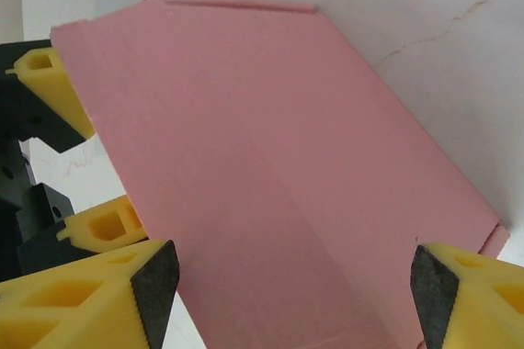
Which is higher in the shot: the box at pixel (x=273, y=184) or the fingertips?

the box at pixel (x=273, y=184)

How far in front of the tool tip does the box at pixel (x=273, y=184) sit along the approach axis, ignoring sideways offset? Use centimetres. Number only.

2.7

